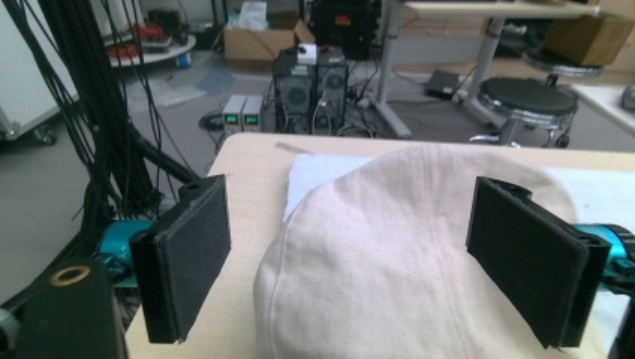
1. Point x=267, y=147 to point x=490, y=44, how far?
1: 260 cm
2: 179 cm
2
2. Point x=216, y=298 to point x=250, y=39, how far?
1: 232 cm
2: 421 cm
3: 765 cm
1
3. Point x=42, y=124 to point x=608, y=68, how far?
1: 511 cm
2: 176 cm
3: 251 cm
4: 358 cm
4
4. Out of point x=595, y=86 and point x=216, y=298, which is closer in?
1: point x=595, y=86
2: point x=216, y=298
2
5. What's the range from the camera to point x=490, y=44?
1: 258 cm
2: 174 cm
2
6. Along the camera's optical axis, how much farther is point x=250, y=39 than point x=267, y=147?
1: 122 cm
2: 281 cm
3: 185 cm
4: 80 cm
3
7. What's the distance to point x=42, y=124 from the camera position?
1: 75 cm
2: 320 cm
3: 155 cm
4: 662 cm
3
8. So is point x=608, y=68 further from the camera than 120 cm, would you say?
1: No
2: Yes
2
